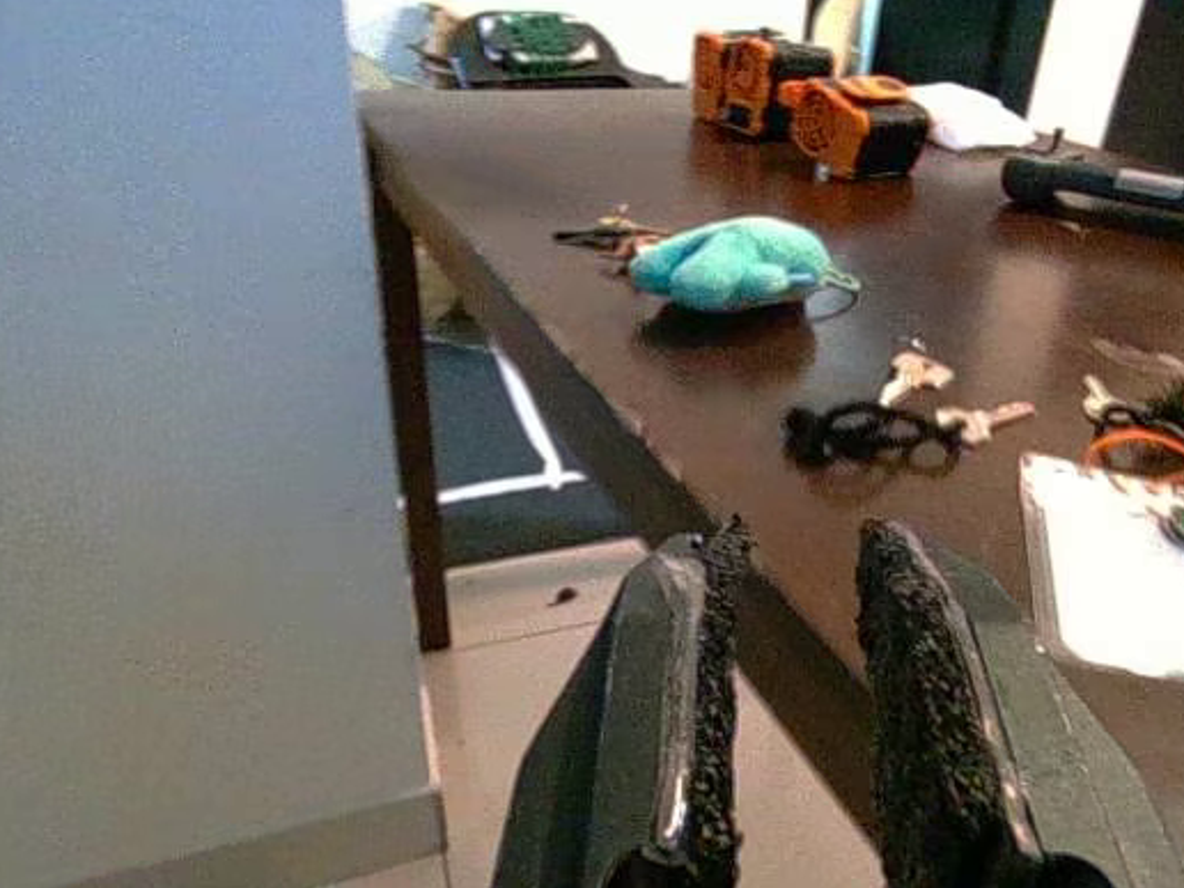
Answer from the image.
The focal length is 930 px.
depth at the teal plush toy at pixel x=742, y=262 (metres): 0.458
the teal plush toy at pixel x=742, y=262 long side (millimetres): 100
